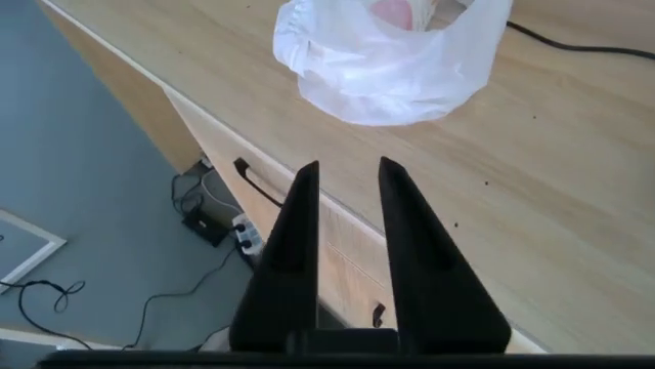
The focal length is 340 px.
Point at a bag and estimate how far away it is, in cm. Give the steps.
Location: (387, 72)
Edge pixels: (282, 63), (491, 63)
Size in the image = 491 − 282 = 209 px
True size ≈ 20.4 cm
Distance from the camera = focal length × true size ÷ size in the image = 340 × 20.4 ÷ 209 = 33.2 cm
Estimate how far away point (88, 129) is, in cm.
174.7
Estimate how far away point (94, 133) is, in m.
1.729
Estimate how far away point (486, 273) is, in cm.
27.2
